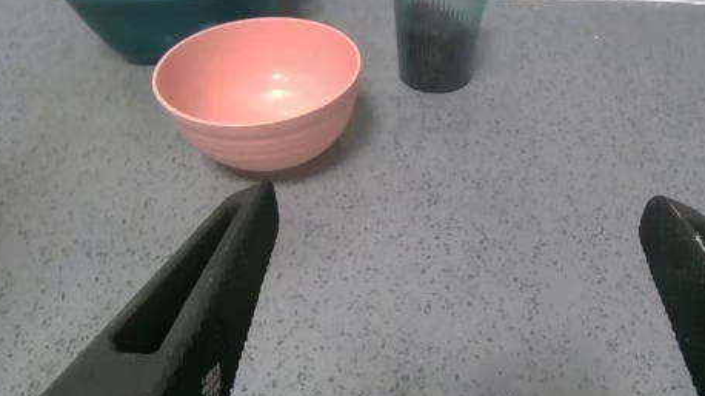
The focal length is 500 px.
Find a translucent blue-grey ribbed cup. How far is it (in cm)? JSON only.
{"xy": [442, 22], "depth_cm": 41.4}
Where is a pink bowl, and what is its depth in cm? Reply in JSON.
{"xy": [257, 77], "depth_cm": 42.6}
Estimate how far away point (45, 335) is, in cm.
28.9
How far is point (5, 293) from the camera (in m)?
0.308
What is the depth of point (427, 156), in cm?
40.6
